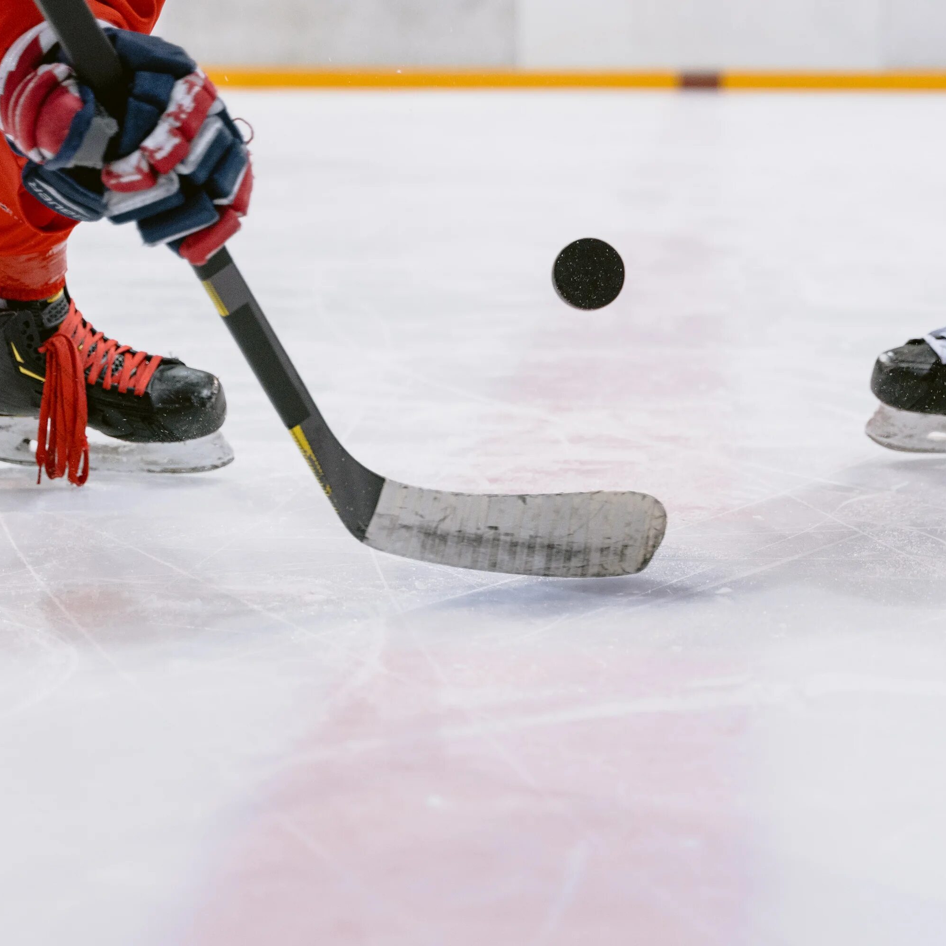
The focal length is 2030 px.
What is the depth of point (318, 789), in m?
1.576
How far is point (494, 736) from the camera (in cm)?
164.1
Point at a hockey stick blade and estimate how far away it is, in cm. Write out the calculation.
Position in the image: (487, 519)
Edge pixels: (323, 488), (655, 553)
Size in the image = sqrt((655 - 323)^2 + (553 - 488)^2) = 338 px
Real size ≈ 31.8 cm
Distance = focal length * real size / size in the image = 2030 * 31.8 / 338 = 191.0 cm
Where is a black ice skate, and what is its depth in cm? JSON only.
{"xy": [72, 386], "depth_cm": 215.9}
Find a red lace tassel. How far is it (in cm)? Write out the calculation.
Position in the image: (63, 415)
Edge pixels: (62, 332), (63, 475)
Size in the image = sqrt((63 - 62)^2 + (475 - 332)^2) = 143 px
Real size ≈ 15.2 cm
Distance = focal length * real size / size in the image = 2030 * 15.2 / 143 = 215.8 cm
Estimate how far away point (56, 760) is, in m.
1.606
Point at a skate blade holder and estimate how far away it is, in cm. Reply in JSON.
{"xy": [101, 449], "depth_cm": 224.6}
